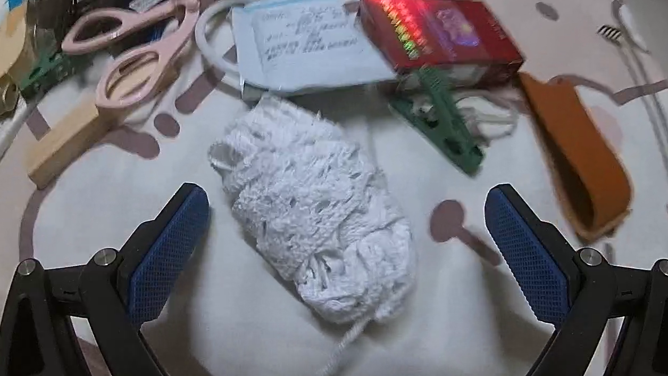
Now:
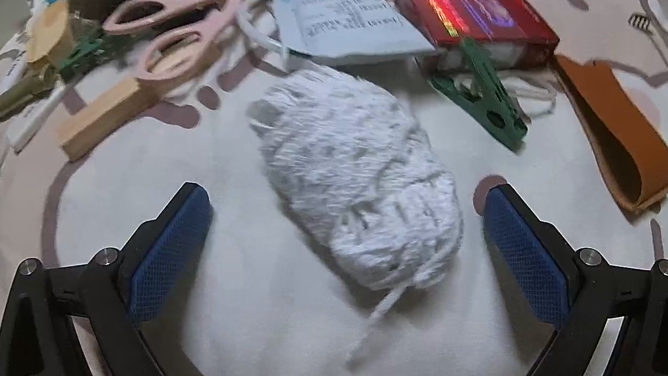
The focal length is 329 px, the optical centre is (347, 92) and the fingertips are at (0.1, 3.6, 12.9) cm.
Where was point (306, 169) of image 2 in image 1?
[269, 216]
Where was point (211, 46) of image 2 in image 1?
[169, 67]
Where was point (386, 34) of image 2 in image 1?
[345, 60]
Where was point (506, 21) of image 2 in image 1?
[470, 40]
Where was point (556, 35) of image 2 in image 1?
[521, 54]
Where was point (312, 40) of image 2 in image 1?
[271, 65]
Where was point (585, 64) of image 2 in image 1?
[549, 82]
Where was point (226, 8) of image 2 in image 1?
[184, 24]
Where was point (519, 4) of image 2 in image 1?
[486, 20]
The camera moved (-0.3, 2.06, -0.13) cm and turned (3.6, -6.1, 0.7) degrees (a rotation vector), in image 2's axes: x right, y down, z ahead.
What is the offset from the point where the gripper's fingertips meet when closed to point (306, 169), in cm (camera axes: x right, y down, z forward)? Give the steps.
Match in image 1: (269, 216)
Lens distortion: too large to triangulate
Depth ≈ 8.8 cm
Right of the camera = (x − centre x) × depth / focal length = (306 − 347) × 8.8 / 329 = -1.1 cm
Down from the camera = (y − centre y) × depth / focal length = (169 − 92) × 8.8 / 329 = 2.1 cm
From the fingertips = (right, down, depth) − fingertips = (-1.1, 2.1, 8.8) − (0.1, 3.6, 12.9) = (-1.2, -1.5, -4.1) cm
Between the fingers? no
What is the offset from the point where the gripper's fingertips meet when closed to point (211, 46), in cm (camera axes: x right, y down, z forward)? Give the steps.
Match in image 1: (169, 67)
Lens distortion: significant, but it mostly cancels in the depth
With the camera's turn undone = (169, 67) rotated by (-3.6, 6.1, -0.7) degrees = (212, 90)
Disparity in y = 90 − 46 = 44 px
Pixels from centre = 90 − 92 = -2 px
Depth = (focal length × move down − pixels from centre × move ahead) / disparity = (329 × 2.06 − (-2) × (-0.13)) / 44 = (677.74 − 0.26) / 44 = 677.48 / 44 = 15.4 cm
Right of the camera ≈ -6.8 cm
Down from the camera ≈ -2.3 cm
From the fingertips = (right, down, depth) − fingertips = (-6.8, -2.3, 15.4) − (0.1, 3.6, 12.9) = (-6.9, -5.9, 2.5) cm
Between the fingers? no
